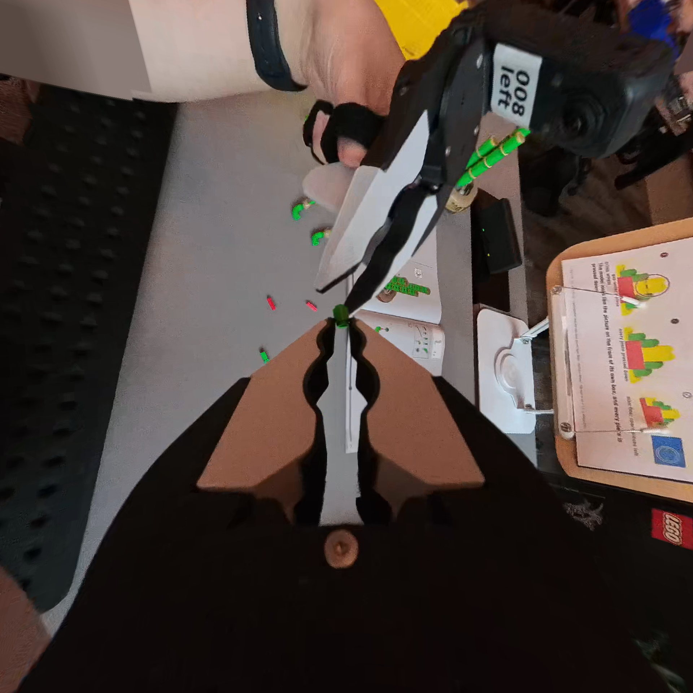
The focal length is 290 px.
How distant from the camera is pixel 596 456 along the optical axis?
359 mm

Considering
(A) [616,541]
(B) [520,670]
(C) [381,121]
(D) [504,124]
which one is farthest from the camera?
(D) [504,124]

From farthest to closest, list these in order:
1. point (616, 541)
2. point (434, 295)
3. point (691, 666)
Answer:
point (434, 295) → point (616, 541) → point (691, 666)

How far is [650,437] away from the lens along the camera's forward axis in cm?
33.6

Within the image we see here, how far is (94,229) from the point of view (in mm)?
259

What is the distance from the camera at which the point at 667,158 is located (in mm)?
2020

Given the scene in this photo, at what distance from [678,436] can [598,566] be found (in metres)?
0.179

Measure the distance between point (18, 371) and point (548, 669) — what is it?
1.096 ft

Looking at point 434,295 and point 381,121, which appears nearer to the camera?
point 381,121

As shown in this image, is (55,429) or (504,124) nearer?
(55,429)

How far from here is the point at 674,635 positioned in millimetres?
219

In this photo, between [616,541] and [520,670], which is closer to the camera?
[520,670]

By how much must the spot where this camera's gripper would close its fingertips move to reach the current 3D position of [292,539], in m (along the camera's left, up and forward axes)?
(0.008, -0.047, -0.102)

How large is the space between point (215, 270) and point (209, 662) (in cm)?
33.8

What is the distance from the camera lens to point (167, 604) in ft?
0.144

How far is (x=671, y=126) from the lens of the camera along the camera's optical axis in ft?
5.622

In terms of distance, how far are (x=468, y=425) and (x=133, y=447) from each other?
30.5 cm

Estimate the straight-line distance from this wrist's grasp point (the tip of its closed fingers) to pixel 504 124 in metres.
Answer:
0.846

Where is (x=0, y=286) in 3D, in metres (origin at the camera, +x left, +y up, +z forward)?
(0.267, 0.046, 0.225)

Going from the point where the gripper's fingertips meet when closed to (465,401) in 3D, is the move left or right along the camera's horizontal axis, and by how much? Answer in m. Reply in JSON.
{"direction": "right", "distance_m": 0.037}

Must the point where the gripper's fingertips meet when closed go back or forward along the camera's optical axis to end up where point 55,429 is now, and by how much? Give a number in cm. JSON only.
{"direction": "forward", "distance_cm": 7.5}

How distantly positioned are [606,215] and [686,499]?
373.1 centimetres

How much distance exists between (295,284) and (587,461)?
0.428 m

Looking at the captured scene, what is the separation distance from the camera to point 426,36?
0.515m

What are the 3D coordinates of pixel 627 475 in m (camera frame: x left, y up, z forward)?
(-0.330, -0.152, 0.342)

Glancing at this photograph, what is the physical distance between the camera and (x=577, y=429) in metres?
0.374

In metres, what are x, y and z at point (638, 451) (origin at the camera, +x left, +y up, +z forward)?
(-0.341, -0.122, 0.339)
